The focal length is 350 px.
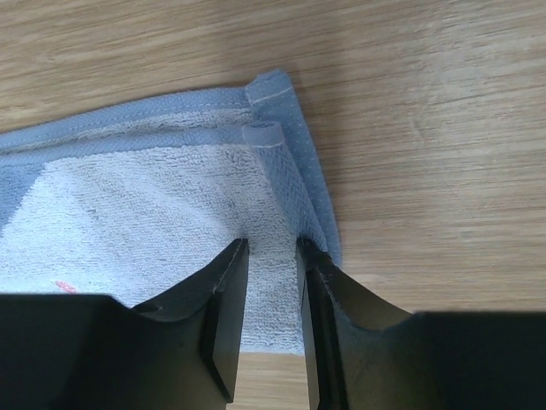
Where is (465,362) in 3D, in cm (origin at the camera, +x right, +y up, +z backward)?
(1.7, -1.4, -3.1)

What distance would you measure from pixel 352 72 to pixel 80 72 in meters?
0.103

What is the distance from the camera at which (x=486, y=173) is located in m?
0.121

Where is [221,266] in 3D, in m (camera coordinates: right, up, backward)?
(-0.016, -0.019, -0.108)

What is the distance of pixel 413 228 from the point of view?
13.7 centimetres

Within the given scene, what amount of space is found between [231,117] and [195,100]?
0.015m

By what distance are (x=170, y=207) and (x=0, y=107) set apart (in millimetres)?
84

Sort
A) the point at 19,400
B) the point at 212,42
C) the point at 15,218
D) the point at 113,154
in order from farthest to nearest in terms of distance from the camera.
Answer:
the point at 15,218
the point at 113,154
the point at 212,42
the point at 19,400

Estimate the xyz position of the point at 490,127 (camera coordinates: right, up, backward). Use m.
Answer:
(0.073, 0.026, -0.114)

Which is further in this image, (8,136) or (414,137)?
(8,136)

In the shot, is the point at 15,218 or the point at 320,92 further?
the point at 15,218

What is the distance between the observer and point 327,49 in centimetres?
11.3

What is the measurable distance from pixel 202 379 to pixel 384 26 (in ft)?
0.360

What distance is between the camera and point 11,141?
6.10 inches

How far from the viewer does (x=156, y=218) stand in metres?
0.158

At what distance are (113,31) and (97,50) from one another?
0.010 meters

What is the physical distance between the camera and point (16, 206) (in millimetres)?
171

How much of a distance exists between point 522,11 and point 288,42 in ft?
0.225

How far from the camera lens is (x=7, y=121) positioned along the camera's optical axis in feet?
0.500

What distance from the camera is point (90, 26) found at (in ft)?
0.411

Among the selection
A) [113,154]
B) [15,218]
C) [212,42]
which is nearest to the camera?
[212,42]

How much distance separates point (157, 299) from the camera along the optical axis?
3.22 inches

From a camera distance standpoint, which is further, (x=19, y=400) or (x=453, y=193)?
(x=453, y=193)
